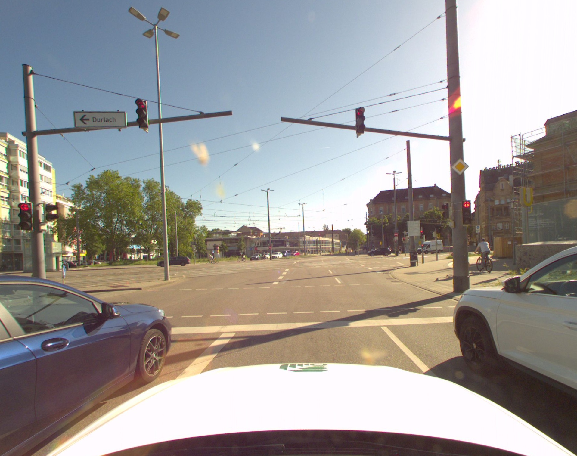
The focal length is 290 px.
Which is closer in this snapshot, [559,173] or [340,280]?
[340,280]

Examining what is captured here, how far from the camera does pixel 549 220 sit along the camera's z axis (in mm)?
19933

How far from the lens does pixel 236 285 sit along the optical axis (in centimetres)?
1424

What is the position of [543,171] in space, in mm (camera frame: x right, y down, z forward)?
(23786, -5146, 26800)

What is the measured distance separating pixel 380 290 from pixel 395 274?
23.6 feet

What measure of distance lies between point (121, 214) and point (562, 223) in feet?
220

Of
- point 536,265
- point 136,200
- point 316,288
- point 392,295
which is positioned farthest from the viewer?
point 136,200

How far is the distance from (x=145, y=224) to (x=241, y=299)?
63.1 m

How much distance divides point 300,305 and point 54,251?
162ft

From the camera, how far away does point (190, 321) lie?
21.8ft

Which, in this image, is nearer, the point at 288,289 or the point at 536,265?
the point at 536,265

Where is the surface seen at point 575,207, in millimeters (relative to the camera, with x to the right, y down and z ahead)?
(18847, -1323, 18593)

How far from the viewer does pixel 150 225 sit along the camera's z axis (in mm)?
68616

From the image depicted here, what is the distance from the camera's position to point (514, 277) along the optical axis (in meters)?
2.88

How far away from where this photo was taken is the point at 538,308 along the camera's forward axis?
8.26 feet

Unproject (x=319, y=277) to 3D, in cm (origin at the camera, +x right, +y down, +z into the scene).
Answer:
(186, 296, 1716)

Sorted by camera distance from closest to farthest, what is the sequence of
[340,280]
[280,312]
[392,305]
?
[280,312] < [392,305] < [340,280]

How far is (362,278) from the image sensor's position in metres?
16.2

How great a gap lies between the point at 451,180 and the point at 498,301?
27.3 ft

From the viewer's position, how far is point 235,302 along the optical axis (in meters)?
8.99

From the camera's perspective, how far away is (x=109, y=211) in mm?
59887

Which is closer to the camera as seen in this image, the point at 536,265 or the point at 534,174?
the point at 536,265

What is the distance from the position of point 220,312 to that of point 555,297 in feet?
22.4
